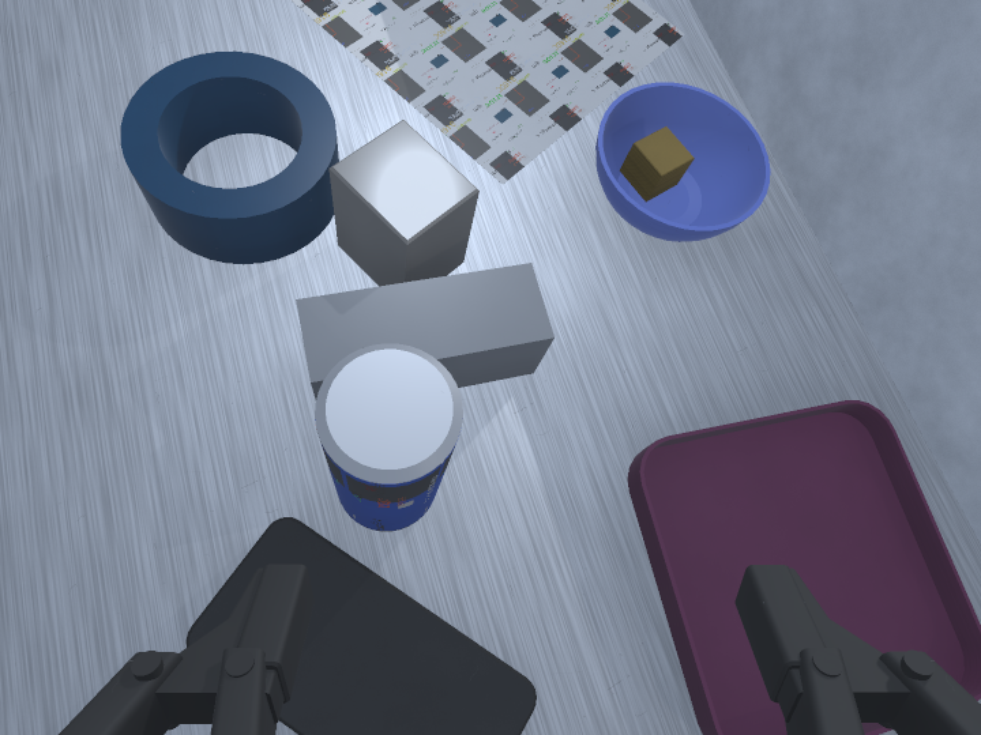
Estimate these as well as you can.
### How far must you still advance to be level with pixel <78, 572>?
(A) 1 in
(B) 2 in
(C) 5 in
(D) 3 in
C

### Camera view: the block at <656, 164> left or right of the gripper?
(A) right
(B) left
A

### gripper to the bowl at <711, 177>: go left or go right?
(A) right
(B) left
A

### am i left of the phone at <376, 652>
(A) No
(B) Yes
A

### Is my end effector aligned on the can at <388, 432> inside 1 in?
(A) Yes
(B) No
B

### How far away from the fingertips is the tray at <810, 520>?
(A) 12 in
(B) 6 in
(C) 3 in
(D) 1 in
A

